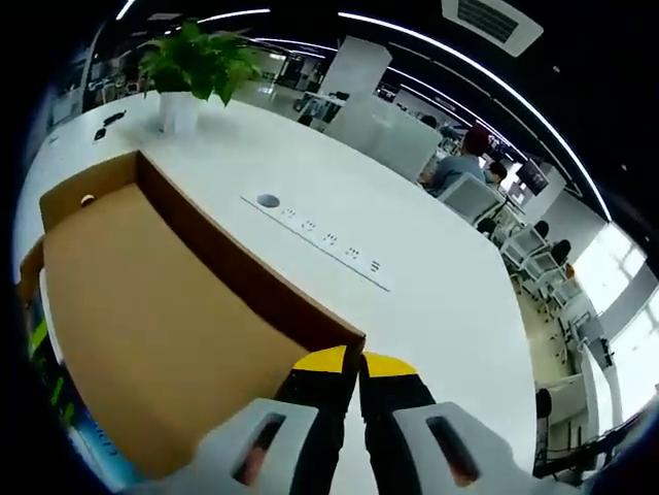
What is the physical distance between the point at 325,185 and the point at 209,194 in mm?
306

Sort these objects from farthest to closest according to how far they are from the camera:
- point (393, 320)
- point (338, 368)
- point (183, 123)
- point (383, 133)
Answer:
point (383, 133) → point (183, 123) → point (393, 320) → point (338, 368)

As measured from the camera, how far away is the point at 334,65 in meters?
3.219

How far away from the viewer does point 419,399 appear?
64mm

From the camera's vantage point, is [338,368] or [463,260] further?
[463,260]

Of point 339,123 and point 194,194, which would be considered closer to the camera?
point 194,194

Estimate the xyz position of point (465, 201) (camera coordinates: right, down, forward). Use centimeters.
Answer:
(80.1, -33.4, 127.1)

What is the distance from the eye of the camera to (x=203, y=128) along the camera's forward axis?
481 mm

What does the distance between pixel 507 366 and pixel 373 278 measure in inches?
17.12

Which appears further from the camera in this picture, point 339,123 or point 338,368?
point 339,123

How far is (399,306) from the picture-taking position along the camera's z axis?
353mm

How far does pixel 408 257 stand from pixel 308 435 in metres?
0.470

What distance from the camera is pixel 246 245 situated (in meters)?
0.288

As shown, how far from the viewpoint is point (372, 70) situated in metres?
3.366

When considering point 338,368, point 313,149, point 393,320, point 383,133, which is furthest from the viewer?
point 383,133

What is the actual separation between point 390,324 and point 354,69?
4909mm

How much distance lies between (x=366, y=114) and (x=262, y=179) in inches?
26.03

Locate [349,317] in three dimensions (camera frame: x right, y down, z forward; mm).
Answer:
(4, 90, 290)

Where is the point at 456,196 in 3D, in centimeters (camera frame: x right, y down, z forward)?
(71.7, -35.8, 125.1)

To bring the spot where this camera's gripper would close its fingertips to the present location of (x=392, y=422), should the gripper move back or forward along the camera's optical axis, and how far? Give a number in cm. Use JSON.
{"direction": "back", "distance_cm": 7.5}

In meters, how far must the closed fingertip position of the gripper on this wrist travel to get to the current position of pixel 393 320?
0.214

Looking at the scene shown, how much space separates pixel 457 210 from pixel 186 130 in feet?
5.004

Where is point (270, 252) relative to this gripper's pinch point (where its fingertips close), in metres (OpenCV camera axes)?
(-0.122, -0.054, 0.176)

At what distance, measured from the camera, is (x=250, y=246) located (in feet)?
0.952

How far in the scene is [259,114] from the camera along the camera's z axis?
81.4cm

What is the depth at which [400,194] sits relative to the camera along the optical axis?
804 mm

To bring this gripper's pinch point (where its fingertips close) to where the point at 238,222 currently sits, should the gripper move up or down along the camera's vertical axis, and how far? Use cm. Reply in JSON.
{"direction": "up", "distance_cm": 10.1}
